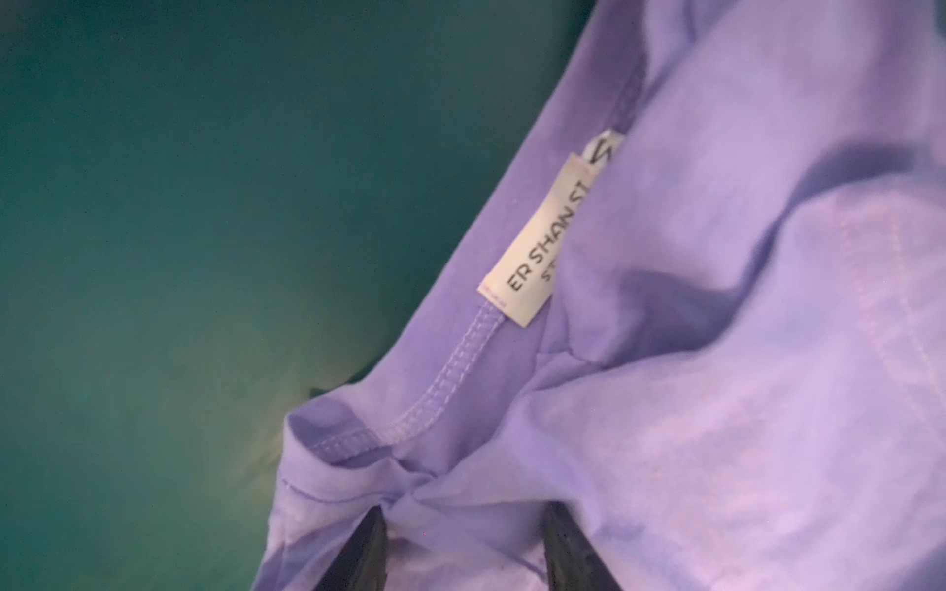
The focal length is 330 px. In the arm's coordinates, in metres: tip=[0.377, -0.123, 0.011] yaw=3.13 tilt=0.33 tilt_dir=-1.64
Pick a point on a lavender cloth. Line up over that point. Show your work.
Lavender cloth: at (717, 392)
Going straight down, the gripper lands at: (465, 508)
Offset right in the image ≈ 0.061 m
Offset up in the image ≈ 0.036 m
Image right, in the arm's axes = (cos(yaw), sin(yaw)) = (cos(3.13), sin(3.13)) = (-1.000, 0.012)
Image up, in the arm's axes = (-sin(yaw), cos(yaw)) = (-0.012, -1.000)
Move = offset right × image right + offset up × image up = 0.061 × (-1.000, 0.012) + 0.036 × (-0.012, -1.000) = (-0.061, -0.035) m
New position = tip + move = (0.377, -0.123) + (-0.061, -0.035) = (0.316, -0.158) m
Length of the move = √((-0.061)² + (-0.035)²) = 0.070 m
Lined up already (within 0.02 m)? 0.070 ≥ 0.02, so no
